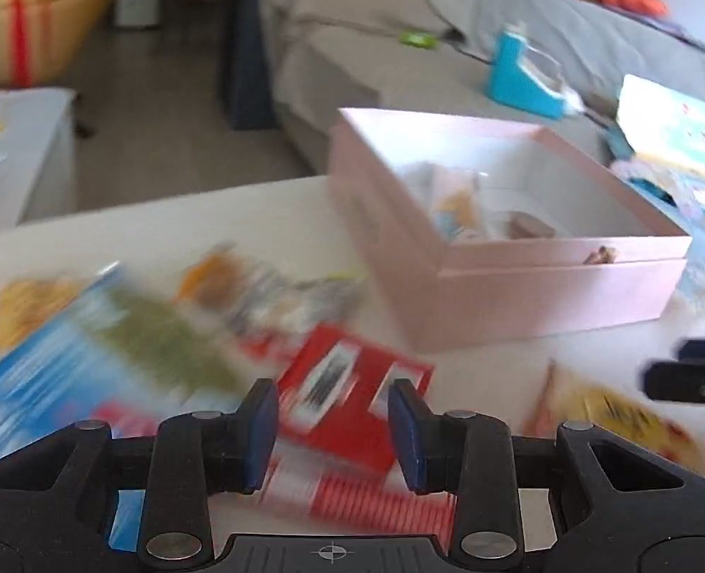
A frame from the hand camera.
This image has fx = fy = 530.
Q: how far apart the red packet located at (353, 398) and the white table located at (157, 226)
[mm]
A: About 197 millimetres apart.
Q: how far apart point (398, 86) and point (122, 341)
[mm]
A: About 1019 millimetres apart.
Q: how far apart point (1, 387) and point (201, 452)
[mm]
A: About 118 millimetres apart.
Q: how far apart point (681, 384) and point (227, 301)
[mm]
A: About 239 millimetres apart.
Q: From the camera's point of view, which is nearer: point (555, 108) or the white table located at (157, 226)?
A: The white table located at (157, 226) is nearer.
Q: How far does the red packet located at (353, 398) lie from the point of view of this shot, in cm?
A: It's about 22.8 centimetres away.
